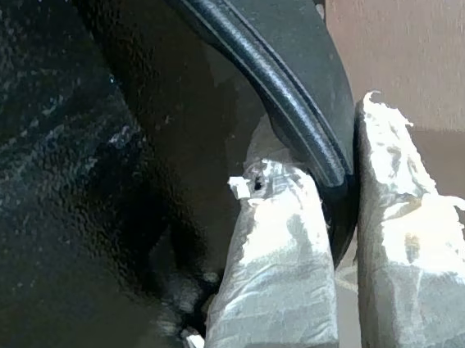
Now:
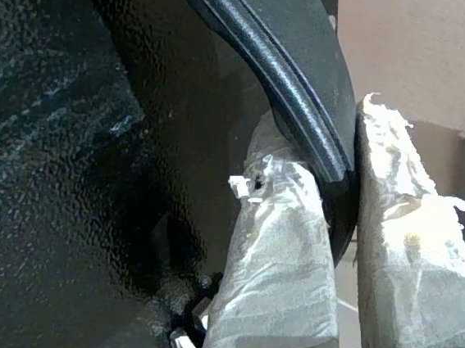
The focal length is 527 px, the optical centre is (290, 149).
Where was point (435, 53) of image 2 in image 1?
out of view
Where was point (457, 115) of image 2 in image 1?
out of view
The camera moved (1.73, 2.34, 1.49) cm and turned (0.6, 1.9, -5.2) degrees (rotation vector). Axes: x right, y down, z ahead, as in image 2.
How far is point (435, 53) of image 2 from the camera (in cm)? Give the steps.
Same point in image 1: out of view, so can't triangulate
Depth ≈ 37.2 cm
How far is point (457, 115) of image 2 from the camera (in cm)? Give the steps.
Same point in image 1: out of view, so can't triangulate
Depth ≈ 39.7 cm
